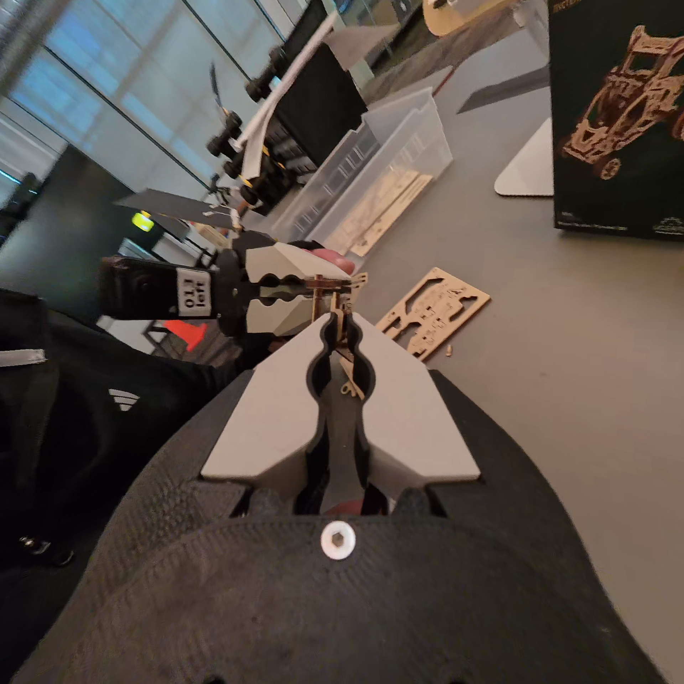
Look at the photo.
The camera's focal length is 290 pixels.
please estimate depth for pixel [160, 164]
3.977 meters

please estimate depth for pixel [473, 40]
2.355 meters

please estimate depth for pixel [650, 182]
0.184 meters

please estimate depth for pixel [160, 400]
0.309 meters

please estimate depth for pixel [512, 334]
0.245 meters

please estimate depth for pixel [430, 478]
0.063 meters

